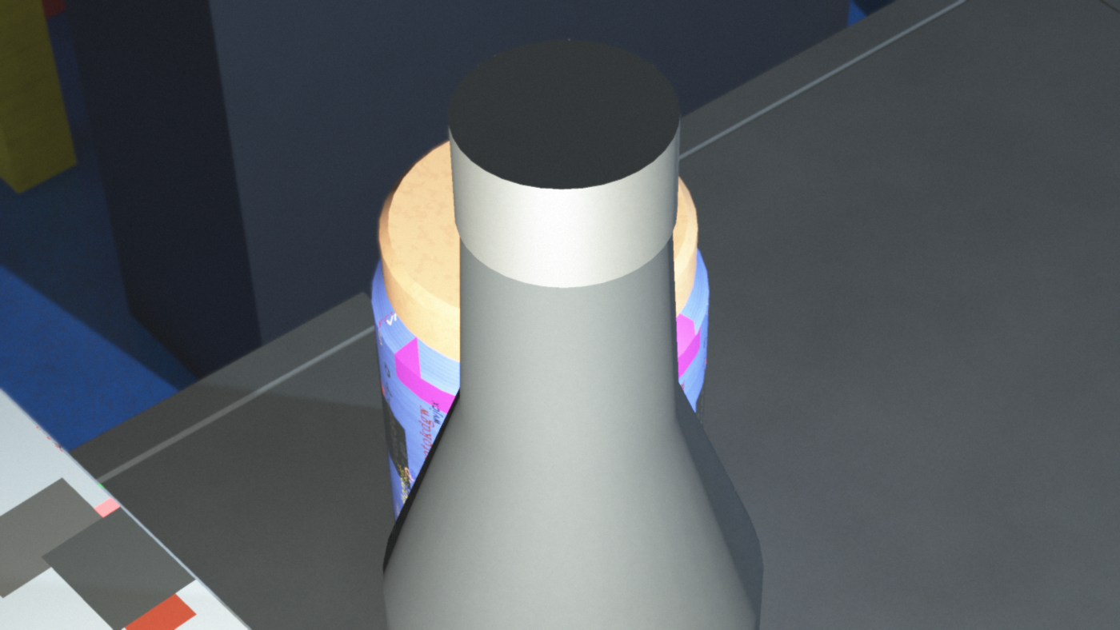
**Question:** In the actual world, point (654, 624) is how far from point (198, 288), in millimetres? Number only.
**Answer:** 2061

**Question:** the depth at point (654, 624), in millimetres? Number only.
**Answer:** 338

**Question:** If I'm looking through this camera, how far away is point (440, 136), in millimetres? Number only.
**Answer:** 2302

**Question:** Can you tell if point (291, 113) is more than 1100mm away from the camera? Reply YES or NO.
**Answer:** YES

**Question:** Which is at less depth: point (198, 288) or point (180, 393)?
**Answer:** point (180, 393)

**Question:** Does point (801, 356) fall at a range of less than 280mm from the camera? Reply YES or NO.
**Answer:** NO

